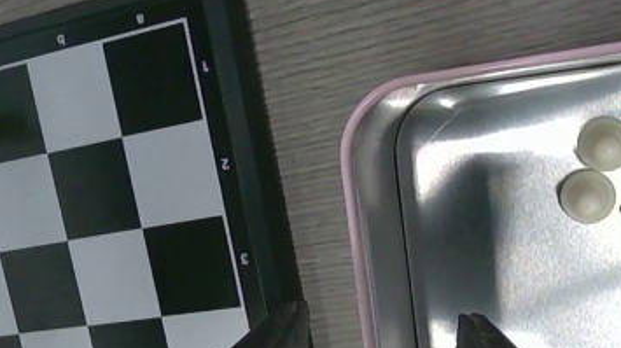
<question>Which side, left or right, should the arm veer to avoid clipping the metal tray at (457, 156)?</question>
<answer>left</answer>
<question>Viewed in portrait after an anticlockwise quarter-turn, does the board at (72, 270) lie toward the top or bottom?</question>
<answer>bottom</answer>
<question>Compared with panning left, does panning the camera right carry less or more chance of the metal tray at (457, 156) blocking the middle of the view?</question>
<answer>more</answer>
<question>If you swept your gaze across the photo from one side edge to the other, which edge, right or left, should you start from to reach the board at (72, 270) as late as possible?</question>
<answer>right</answer>
